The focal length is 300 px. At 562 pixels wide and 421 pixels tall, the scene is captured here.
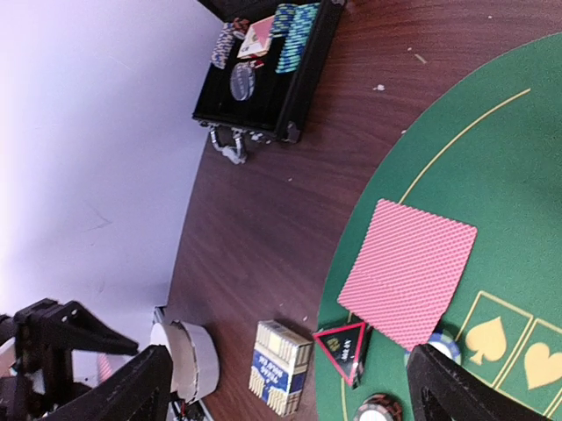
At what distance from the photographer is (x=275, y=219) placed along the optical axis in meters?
0.346

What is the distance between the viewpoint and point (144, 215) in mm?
574

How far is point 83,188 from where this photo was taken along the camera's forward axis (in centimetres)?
48.5

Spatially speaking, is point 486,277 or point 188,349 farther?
point 188,349

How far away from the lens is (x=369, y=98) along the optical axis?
0.865ft

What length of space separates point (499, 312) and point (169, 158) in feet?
1.910

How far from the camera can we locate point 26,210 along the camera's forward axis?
42.4 centimetres

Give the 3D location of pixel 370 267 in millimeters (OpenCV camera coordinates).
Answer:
(69, 48, 232)

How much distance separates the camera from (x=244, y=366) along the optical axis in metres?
0.353

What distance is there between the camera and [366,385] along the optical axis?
8.53 inches

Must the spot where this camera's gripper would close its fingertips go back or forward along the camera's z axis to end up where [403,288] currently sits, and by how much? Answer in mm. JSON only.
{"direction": "forward", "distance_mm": 113}

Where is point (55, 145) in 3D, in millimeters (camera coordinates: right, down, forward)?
(-422, -116, 427)

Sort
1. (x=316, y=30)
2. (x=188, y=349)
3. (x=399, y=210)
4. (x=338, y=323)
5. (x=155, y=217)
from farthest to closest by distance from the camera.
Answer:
(x=155, y=217) > (x=188, y=349) > (x=316, y=30) > (x=338, y=323) > (x=399, y=210)

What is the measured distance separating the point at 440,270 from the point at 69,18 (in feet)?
2.118

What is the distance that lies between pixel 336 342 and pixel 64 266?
57.4 cm

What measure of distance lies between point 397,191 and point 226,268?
0.276m

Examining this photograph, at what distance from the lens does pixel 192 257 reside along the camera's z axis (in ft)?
1.692

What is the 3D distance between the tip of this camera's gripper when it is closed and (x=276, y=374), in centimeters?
22.2

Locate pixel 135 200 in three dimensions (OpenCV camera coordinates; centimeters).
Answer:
(-30.4, -1.6, 55.4)

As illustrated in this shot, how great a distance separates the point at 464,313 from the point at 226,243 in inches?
12.93

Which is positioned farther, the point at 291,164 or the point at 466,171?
the point at 291,164

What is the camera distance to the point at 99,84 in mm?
439

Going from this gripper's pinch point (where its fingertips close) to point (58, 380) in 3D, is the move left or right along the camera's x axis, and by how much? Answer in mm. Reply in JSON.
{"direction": "left", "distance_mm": 203}

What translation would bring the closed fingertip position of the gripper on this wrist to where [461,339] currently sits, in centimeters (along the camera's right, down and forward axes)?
(12.0, 3.6, 7.5)

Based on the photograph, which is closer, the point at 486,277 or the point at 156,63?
the point at 486,277

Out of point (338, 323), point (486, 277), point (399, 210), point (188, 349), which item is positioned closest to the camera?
point (486, 277)

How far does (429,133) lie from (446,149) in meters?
0.020
